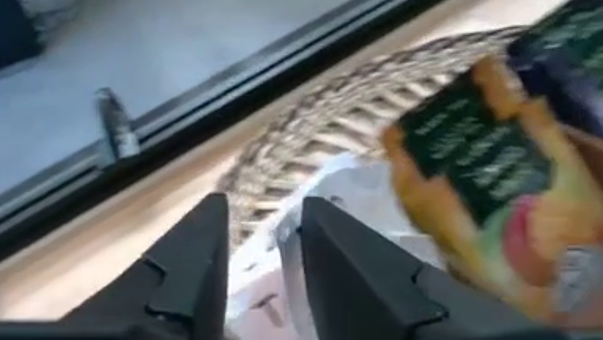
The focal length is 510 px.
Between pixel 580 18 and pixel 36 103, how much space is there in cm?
228.5

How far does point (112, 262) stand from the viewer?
273mm

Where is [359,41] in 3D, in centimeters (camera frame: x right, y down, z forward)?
(4.0, -9.2, 36.9)

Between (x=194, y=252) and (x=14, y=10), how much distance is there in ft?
8.852

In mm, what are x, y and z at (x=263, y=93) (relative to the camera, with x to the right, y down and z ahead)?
(-26, -52, 345)

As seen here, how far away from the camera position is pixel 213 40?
2179 mm

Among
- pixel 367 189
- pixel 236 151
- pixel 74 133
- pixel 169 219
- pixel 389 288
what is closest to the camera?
pixel 389 288

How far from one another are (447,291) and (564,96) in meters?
0.169

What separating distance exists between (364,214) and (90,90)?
2169 mm

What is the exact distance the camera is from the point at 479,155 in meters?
0.194

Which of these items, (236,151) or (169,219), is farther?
(236,151)

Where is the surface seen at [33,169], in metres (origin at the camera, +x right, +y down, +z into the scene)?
(-0.993, 0.001, 1.777)

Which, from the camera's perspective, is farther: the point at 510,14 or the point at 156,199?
the point at 510,14

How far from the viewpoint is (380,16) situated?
1.217 feet

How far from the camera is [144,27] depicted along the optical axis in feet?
7.886

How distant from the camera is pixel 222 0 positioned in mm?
2425

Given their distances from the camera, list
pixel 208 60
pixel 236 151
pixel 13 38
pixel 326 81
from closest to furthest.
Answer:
pixel 236 151 → pixel 326 81 → pixel 208 60 → pixel 13 38

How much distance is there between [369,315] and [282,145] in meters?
0.242

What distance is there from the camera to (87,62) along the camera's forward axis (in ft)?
7.450

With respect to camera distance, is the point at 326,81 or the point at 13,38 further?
the point at 13,38

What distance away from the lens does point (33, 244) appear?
0.958ft

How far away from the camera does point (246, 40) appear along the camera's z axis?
6.942 feet

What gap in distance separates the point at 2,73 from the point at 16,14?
0.309 m
